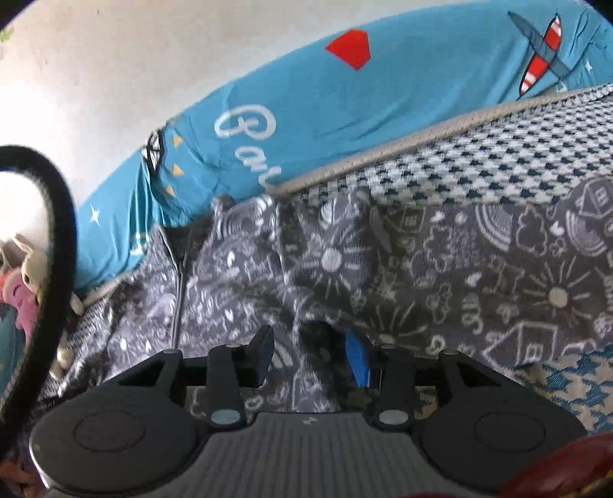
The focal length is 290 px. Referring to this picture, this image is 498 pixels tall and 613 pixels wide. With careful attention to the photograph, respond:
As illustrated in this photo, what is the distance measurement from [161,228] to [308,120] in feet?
0.783

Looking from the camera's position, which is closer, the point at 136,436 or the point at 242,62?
the point at 136,436

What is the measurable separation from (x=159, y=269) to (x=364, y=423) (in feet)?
1.208

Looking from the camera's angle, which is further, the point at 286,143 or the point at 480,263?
the point at 286,143

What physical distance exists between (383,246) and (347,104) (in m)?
0.214

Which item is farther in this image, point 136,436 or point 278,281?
point 278,281

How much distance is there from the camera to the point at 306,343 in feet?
0.570

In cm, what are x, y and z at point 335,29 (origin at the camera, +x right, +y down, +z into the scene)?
(4.1, -35.4, 31.9)

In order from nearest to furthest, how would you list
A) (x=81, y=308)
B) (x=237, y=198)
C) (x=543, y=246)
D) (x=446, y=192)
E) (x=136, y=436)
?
(x=136, y=436) < (x=543, y=246) < (x=446, y=192) < (x=237, y=198) < (x=81, y=308)

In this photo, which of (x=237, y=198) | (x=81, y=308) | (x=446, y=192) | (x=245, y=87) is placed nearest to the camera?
(x=446, y=192)

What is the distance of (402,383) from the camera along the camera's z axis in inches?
2.77

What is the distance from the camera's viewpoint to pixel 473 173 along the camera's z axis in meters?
0.239

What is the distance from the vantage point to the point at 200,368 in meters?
0.084

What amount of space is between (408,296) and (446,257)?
0.044 metres

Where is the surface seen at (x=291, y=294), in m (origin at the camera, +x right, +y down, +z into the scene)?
(-0.012, 0.021, 0.213)

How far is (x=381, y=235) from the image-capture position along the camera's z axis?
0.224 m

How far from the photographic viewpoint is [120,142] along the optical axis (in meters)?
0.429

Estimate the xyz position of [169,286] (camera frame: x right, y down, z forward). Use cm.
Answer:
(-17.8, 2.7, 33.7)

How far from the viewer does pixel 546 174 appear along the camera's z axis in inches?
7.52

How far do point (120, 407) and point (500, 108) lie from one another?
444mm

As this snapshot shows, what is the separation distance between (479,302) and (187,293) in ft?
0.962

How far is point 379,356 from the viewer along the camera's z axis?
93 mm

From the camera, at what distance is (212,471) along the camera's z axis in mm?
40
